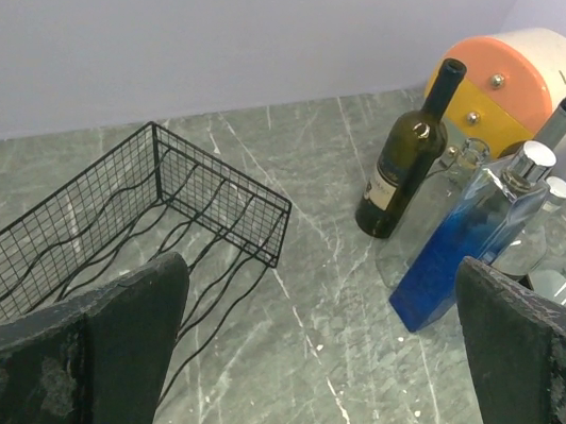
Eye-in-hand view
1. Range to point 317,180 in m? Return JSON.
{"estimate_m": 0.756}
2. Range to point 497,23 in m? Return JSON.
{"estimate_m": 0.926}
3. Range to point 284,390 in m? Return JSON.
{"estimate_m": 0.540}
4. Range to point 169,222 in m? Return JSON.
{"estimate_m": 0.659}
